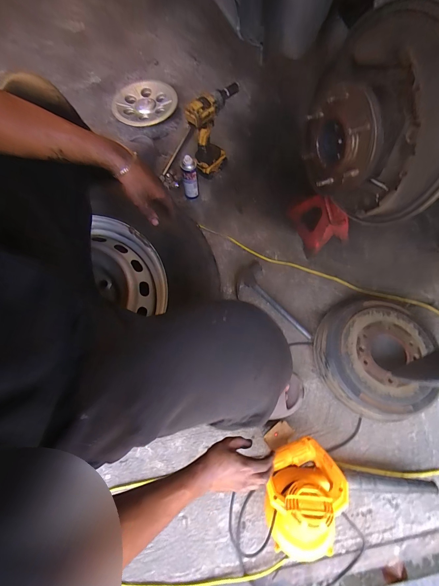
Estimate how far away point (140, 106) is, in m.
1.00
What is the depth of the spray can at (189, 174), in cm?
85.1
